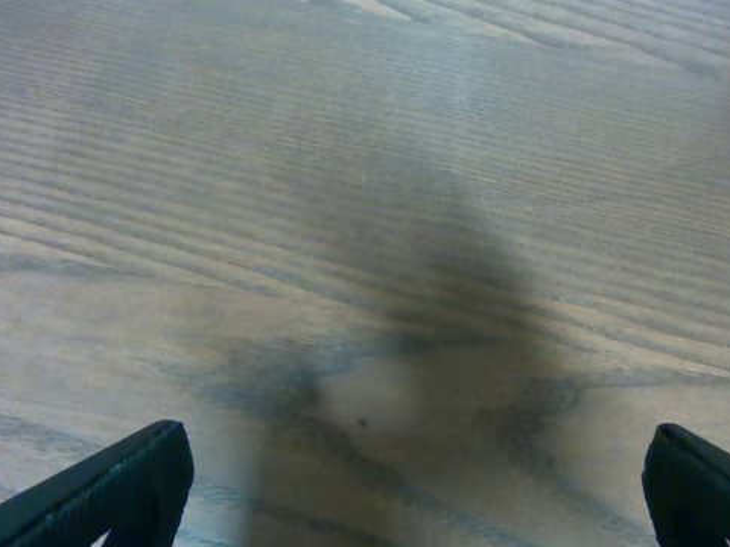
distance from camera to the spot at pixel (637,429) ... 7.1 inches
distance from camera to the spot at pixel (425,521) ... 6.7 inches
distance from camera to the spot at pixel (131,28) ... 10.8 inches
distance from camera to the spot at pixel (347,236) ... 8.6 inches
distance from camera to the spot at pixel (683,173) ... 9.2 inches
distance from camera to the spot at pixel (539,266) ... 8.3 inches
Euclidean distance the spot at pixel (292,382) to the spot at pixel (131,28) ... 8.4 inches
